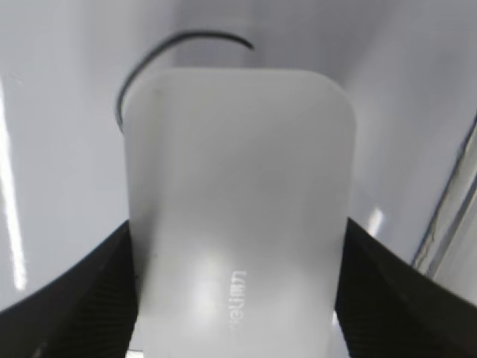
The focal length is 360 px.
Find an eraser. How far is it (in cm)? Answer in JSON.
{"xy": [238, 209], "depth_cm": 9.8}
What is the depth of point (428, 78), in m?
0.167
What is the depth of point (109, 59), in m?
0.165
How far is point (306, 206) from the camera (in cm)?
9.8
